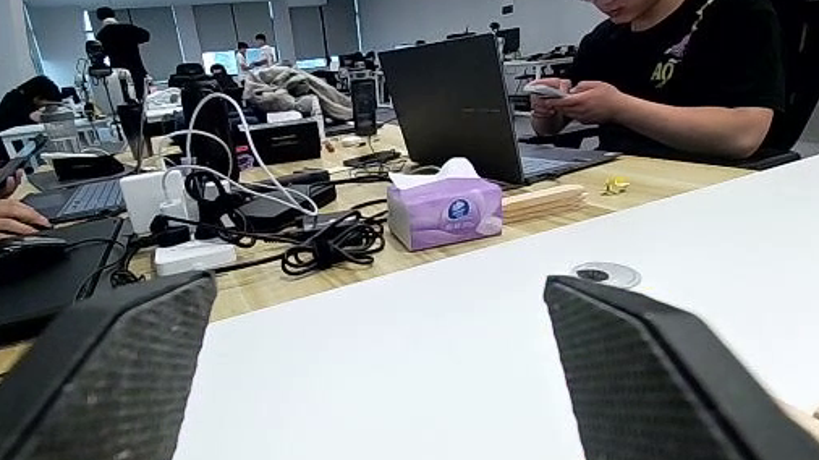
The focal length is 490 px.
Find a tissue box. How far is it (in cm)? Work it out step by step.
Location: (454, 211)
Opposite edges: (388, 221), (500, 204)
Apparent size = √((500 - 388)² + (221 - 204)²) = 113 px
Actual size ≈ 14.2 cm
Depth = focal length · actual size / apparent size = 490 · 14.2 / 113 = 61.6 cm
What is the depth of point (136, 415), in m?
0.071
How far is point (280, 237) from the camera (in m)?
0.619
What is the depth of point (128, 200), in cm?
65.6
